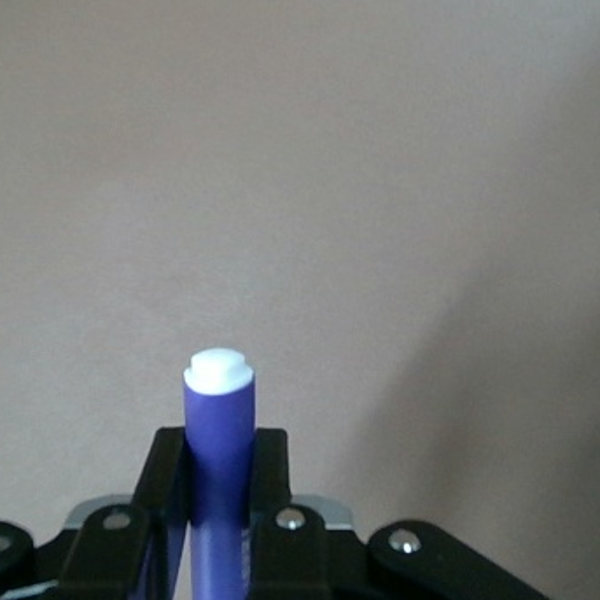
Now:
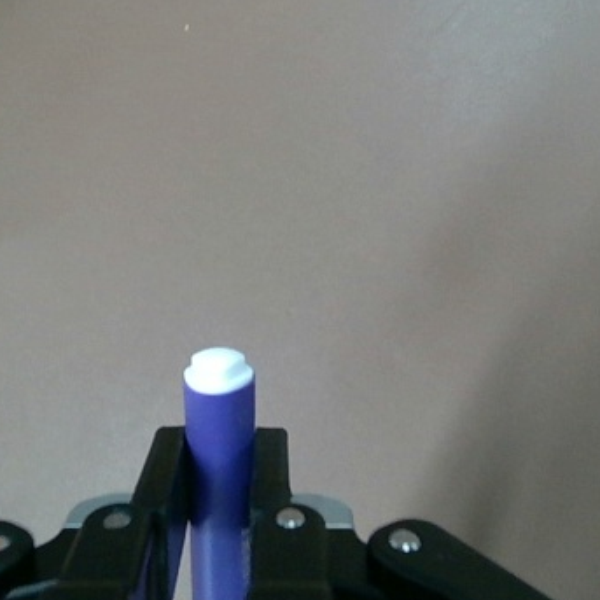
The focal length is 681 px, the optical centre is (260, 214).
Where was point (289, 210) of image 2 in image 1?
[455, 170]
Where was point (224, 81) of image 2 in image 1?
out of view
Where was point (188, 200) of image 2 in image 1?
[328, 146]
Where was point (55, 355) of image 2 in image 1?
[165, 324]
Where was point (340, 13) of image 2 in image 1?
out of view
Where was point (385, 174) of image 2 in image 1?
[578, 133]
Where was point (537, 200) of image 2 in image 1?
out of view
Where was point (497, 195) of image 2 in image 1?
out of view
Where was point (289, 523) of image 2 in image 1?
on the gripper
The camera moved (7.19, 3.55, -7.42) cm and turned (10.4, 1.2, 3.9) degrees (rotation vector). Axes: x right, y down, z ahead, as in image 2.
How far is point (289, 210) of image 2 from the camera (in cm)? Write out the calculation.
In image 1: (455, 170)
Lens distortion: small
Corrected for the turn = (455, 170) rotated by (-10.4, -1.2, -3.9) degrees = (441, 281)
Disparity in x = 441 − 289 = 152 px
Pixels from centre = 441 − 260 = 181 px
Depth = (focal length × move right − pixels from centre × move ahead) ÷ disparity = (681 × 7.19 − 181 × (-7.42)) ÷ 152 = (4896.39 − (-1343.02)) ÷ 152 = 6239.41 ÷ 152 = 41.0 cm
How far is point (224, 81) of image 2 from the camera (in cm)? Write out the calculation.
In image 1: out of view, so can't triangulate
Depth ≈ 44.9 cm
